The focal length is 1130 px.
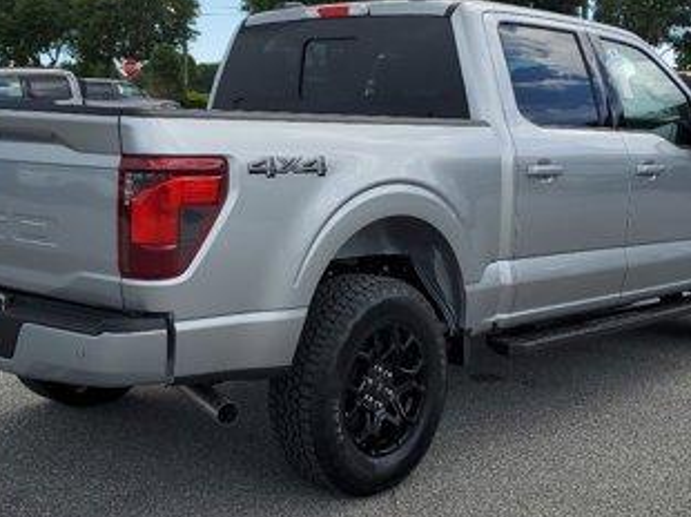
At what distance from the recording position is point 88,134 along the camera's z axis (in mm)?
3518

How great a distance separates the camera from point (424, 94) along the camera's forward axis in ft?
16.2

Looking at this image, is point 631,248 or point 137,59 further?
point 137,59

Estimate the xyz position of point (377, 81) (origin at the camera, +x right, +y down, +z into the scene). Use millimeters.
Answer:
(148, -810, 5122)

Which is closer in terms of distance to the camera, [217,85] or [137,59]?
[217,85]

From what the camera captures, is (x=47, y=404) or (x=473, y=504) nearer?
(x=473, y=504)

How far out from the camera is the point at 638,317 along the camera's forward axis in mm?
5530

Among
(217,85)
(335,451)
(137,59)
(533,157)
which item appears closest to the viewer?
(335,451)

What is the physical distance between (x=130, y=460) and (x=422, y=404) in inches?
47.4

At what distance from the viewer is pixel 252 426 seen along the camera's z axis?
505 cm

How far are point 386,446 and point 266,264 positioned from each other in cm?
99

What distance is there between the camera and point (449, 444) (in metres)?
4.83

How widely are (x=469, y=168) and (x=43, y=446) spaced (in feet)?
6.86

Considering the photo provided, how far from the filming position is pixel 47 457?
4608 mm

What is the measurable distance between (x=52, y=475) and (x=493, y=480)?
5.55 feet

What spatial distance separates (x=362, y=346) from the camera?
162 inches

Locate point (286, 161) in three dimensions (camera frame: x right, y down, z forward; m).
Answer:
(-0.20, -0.32, 3.75)

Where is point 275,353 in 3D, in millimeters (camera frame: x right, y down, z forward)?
(-234, 312, 3794)

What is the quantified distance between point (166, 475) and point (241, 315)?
106 centimetres

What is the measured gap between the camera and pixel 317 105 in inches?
210

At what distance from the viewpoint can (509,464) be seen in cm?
459

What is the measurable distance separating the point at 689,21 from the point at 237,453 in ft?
154

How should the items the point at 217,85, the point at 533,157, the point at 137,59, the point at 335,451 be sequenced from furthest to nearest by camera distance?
the point at 137,59 → the point at 217,85 → the point at 533,157 → the point at 335,451
